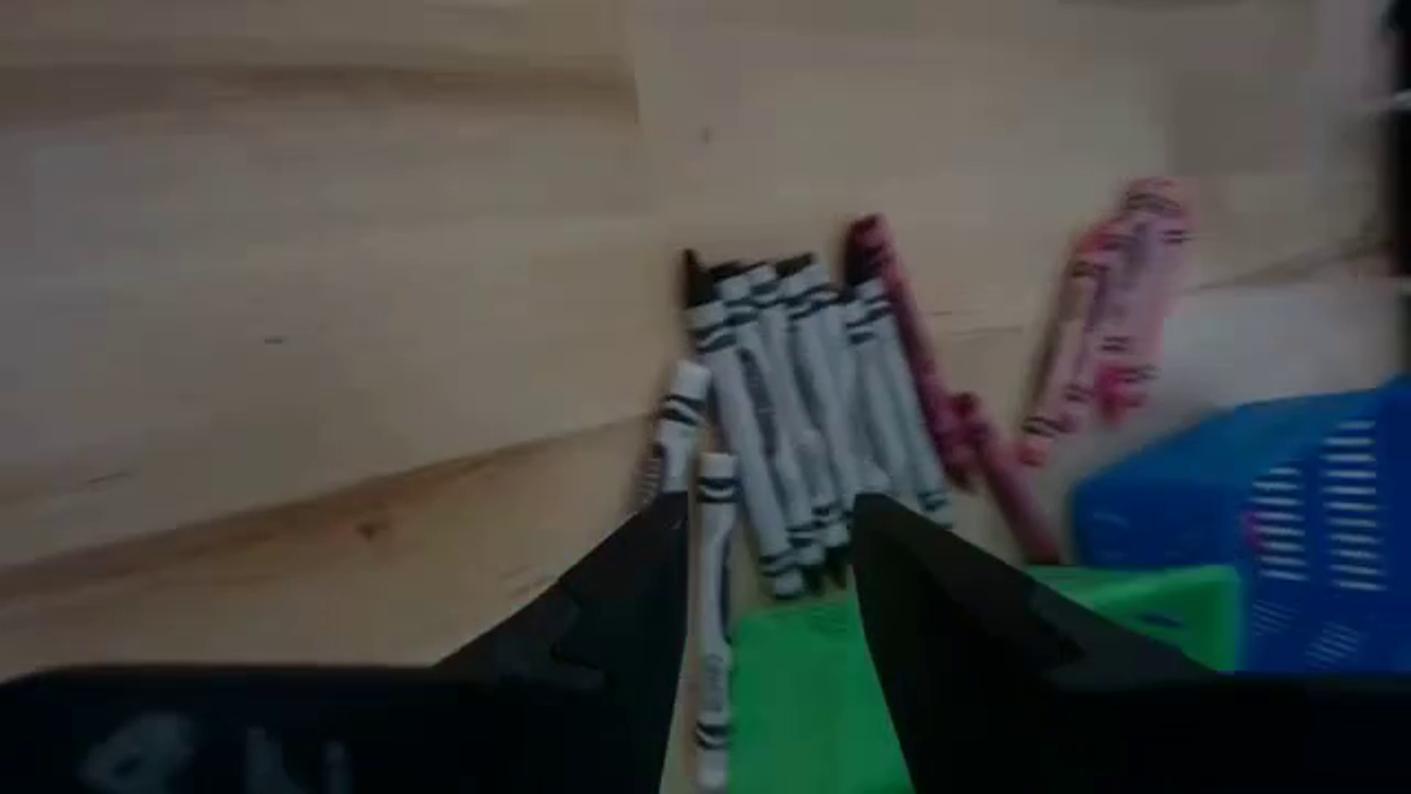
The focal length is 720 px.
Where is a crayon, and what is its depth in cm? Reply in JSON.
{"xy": [713, 338], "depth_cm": 17.2}
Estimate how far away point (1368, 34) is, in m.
0.389
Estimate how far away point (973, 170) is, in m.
0.227
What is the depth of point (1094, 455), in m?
0.264
